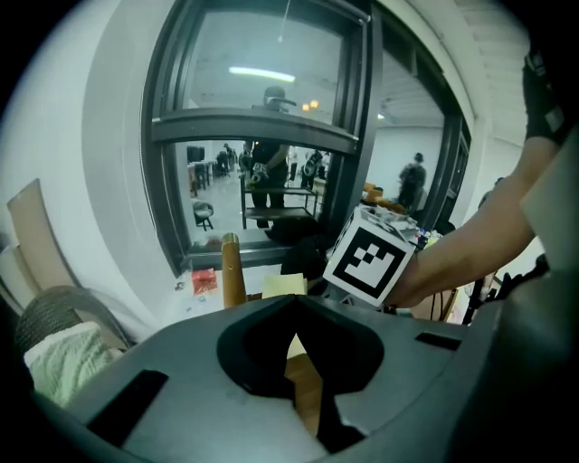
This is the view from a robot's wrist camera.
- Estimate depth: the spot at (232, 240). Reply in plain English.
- In camera coordinates, the spot at (232, 240) has a depth of 0.217 meters.
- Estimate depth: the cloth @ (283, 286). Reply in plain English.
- In camera coordinates, the cloth @ (283, 286) has a depth of 0.215 meters.
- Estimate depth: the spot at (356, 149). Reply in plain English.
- In camera coordinates, the spot at (356, 149) has a depth of 0.561 meters.
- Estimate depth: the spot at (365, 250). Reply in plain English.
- In camera coordinates, the spot at (365, 250) has a depth of 0.113 meters.
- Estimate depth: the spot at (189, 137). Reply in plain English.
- In camera coordinates, the spot at (189, 137) has a depth of 0.369 meters.
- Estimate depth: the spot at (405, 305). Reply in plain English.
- In camera coordinates, the spot at (405, 305) has a depth of 0.119 meters.
